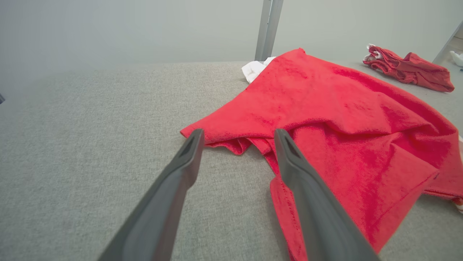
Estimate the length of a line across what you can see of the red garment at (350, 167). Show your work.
Real span ≈ 23.4 cm
Endpoints: (264, 70), (400, 222)
Span in pixels = sqrt((400 - 264)^2 + (222 - 70)^2) = 204 px
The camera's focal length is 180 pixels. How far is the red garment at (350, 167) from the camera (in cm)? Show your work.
Depth = focal length * real span / span in pixels = 180 * 23.4 / 204 = 20.6 cm
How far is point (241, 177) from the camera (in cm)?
18.1
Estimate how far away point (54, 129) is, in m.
0.213
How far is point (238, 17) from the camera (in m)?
0.620
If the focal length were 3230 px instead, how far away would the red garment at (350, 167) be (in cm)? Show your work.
Depth = focal length * real span / span in pixels = 3230 * 23.4 / 204 = 370.5 cm
